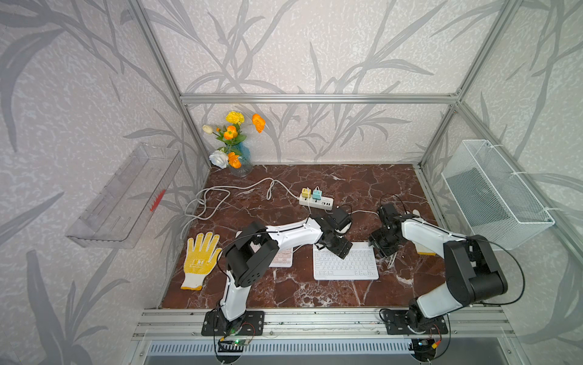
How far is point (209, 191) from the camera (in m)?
1.11
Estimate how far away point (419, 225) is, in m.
0.62
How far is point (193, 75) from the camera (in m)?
0.90
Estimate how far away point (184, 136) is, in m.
1.04
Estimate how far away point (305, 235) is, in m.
0.60
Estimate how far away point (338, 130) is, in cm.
112.2
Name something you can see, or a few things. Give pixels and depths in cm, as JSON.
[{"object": "aluminium front rail", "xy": [154, 323], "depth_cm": 76.5}, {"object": "yellow work glove", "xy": [200, 258], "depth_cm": 88.7}, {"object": "flower bouquet in vase", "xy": [235, 155], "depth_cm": 89.9}]
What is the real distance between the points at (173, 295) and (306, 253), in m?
0.51
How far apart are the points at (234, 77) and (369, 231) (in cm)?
85.8
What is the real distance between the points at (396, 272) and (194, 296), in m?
0.76
